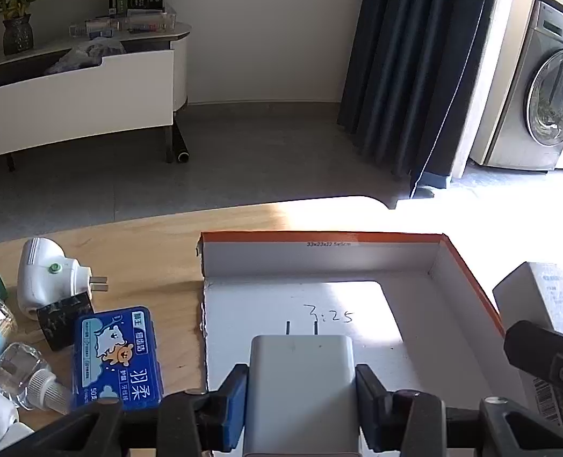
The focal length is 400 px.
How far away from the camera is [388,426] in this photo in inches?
3.65

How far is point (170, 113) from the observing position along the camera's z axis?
1.073 meters

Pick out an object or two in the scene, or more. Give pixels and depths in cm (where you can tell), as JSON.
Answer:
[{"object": "open orange-edged box", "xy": [466, 271], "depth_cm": 31.7}, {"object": "white usb charger", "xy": [303, 394], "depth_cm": 11.8}, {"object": "small black cube", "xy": [65, 324], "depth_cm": 25.6}, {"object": "blue floss-pick case", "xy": [116, 359], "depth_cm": 23.2}, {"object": "clear bottle", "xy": [22, 381]}, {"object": "wooden table", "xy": [132, 238], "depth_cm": 37.8}]

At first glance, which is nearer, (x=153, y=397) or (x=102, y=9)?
(x=153, y=397)

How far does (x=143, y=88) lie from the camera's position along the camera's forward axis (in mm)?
988

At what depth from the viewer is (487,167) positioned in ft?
5.126

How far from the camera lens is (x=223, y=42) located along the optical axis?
1386mm

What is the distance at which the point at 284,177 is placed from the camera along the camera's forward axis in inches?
49.41

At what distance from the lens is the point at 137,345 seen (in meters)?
0.243

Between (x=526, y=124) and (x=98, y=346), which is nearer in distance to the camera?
(x=98, y=346)

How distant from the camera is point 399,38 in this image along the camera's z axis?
1165mm

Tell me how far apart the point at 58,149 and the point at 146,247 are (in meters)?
1.202

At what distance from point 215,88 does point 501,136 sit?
3.827ft

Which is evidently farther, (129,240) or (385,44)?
(385,44)

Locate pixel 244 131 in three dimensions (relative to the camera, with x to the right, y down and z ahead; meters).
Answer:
(-0.141, -0.371, 1.501)

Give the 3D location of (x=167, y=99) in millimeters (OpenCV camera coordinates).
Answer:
(-313, -362, 1040)

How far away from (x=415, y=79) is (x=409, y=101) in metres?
0.104

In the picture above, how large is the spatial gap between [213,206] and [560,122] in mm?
1567
